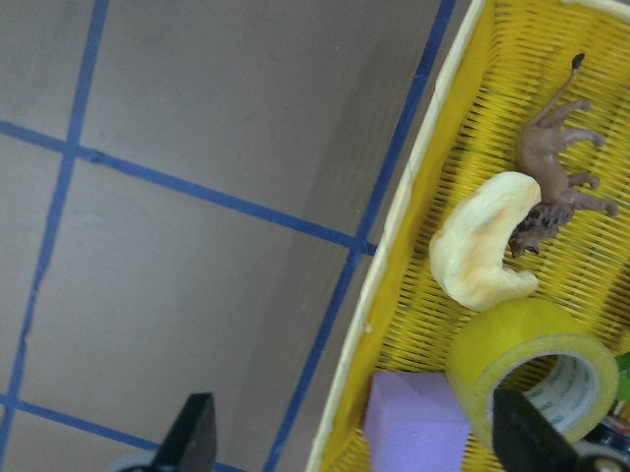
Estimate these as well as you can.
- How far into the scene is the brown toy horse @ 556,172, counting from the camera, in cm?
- about 31.4 cm
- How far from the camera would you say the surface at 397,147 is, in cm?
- about 34.6 cm
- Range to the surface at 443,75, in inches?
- about 10.9 in
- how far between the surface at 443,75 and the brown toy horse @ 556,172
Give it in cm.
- about 11.0 cm
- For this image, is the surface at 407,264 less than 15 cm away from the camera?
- nope
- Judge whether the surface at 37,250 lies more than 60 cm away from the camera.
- nope
